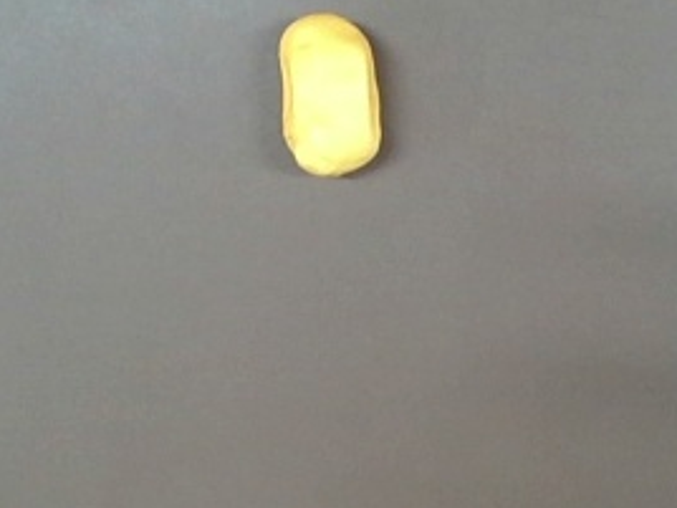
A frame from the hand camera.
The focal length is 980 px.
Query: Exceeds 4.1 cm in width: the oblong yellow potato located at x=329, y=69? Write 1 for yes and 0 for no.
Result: 1
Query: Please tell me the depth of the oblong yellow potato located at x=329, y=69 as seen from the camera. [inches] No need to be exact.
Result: Approximately 21 in.
